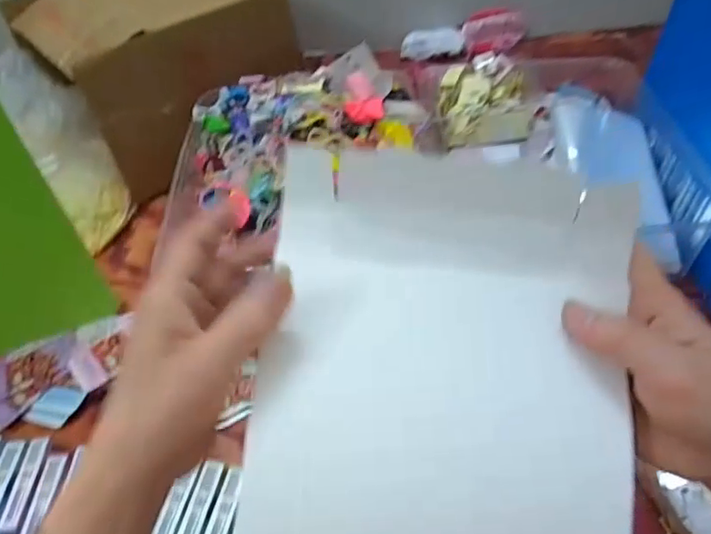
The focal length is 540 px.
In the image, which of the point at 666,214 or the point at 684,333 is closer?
the point at 684,333

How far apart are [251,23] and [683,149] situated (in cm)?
71.9

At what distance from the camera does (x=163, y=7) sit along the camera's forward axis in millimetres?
906

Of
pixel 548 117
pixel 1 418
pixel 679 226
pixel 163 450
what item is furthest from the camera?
pixel 548 117

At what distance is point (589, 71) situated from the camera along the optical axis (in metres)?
0.96

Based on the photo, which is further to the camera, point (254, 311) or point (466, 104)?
point (466, 104)

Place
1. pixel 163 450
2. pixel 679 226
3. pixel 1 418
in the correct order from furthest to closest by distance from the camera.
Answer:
1. pixel 679 226
2. pixel 1 418
3. pixel 163 450

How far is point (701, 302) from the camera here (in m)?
0.70

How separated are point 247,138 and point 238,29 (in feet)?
0.91

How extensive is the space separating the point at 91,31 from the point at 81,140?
0.567ft

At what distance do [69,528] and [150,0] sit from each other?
914 mm

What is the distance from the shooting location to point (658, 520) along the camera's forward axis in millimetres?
529

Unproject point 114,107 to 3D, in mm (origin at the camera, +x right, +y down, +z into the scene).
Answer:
(-375, -249, 846)

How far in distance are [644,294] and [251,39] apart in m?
0.88

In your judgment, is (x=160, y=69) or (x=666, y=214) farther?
(x=160, y=69)

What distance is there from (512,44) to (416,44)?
25.3 centimetres

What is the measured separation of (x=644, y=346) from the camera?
0.851 ft

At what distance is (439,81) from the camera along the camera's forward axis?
36.35 inches

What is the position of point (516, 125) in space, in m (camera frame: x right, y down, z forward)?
(0.230, -0.202, 0.774)

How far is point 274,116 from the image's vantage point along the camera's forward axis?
79.9cm

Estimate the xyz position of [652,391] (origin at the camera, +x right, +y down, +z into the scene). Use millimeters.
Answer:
(140, 59, 257)

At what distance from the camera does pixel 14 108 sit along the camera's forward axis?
2.845 ft

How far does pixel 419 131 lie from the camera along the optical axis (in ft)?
2.58
